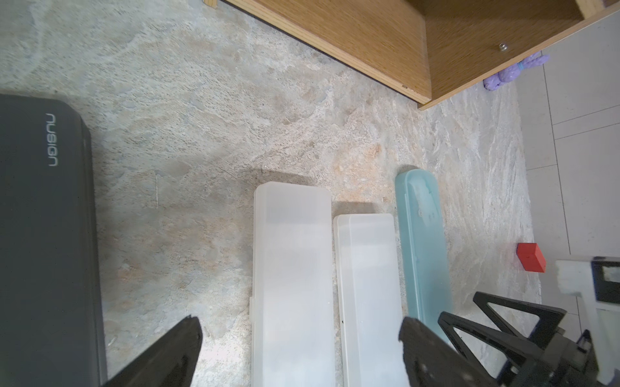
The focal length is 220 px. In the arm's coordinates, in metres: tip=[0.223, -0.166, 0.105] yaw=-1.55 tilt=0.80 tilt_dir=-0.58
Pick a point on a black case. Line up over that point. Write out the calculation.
Black case: at (52, 347)
Spot straight below the gripper: (242, 285)
Offset right in the image ≈ -0.100 m
Offset up in the image ≈ -0.015 m
Image right, in the arm's axes = (cos(yaw), sin(yaw)) = (cos(-1.55), sin(-1.55)) = (0.021, -1.000)
Image up, in the arm's axes = (-sin(yaw), cos(yaw)) = (1.000, 0.021)
Move = offset right * image right + offset up * image up = -0.100 * (0.021, -1.000) + (-0.015) * (1.000, 0.021) = (-0.017, 0.100) m
Goal = tip + move = (0.223, -0.166) + (-0.017, 0.100) = (0.206, -0.066) m
Length of the move = sqrt((-0.017)^2 + 0.100^2) = 0.101 m
Lined up before the move (within 0.02 m)? 0.101 >= 0.02, so no
